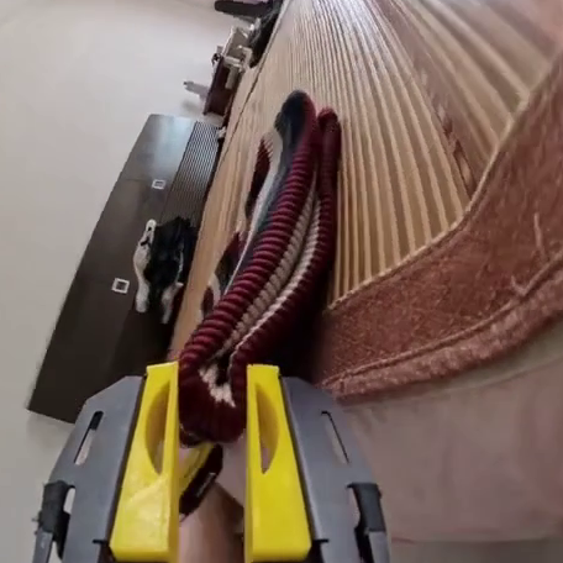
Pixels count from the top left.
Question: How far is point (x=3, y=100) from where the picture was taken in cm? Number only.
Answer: 246

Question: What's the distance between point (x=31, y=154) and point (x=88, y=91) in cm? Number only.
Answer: 98

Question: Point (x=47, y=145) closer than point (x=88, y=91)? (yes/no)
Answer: yes

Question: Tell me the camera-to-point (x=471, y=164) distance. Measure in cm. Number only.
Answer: 20

